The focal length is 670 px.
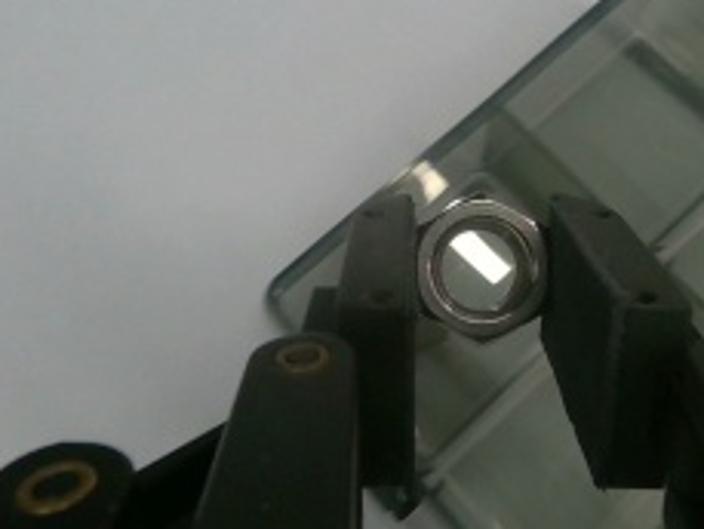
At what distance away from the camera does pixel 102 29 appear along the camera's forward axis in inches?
7.95

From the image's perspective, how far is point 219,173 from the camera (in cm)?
18.8

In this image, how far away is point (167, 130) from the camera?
0.632ft

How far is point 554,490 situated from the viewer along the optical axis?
0.16 meters

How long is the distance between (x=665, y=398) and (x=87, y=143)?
0.17 meters

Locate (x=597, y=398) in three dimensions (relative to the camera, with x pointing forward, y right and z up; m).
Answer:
(0.078, 0.029, -0.016)

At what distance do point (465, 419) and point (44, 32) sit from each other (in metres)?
0.17

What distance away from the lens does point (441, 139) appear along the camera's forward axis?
149mm

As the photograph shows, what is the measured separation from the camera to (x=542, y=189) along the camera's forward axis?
0.17m

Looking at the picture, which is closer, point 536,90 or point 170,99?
point 536,90

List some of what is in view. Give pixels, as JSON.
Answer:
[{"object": "steel hex nut", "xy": [478, 262]}]

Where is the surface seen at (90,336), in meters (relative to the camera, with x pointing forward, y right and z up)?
(0.182, -0.067, -0.018)

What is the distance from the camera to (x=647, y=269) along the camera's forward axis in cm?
8.0

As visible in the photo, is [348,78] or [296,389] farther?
[348,78]

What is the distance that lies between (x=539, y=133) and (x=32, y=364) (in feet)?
0.48

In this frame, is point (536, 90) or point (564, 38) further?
point (536, 90)

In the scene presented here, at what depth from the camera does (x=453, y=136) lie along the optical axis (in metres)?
0.15

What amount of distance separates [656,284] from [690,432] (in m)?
0.02
